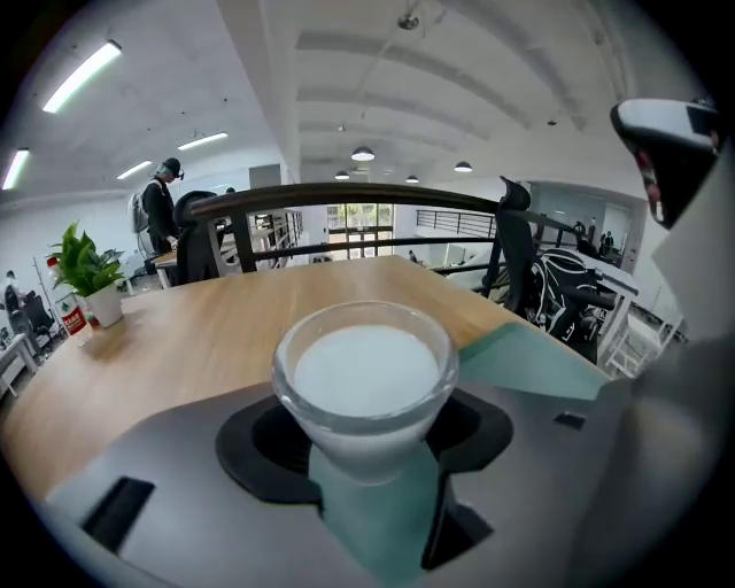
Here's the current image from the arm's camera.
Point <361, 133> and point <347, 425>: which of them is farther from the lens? That's point <361, 133>.
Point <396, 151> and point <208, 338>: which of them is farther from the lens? That's point <396, 151>.
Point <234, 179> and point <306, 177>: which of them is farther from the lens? That's point <306, 177>.
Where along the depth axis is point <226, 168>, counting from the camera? About 3.49 m.
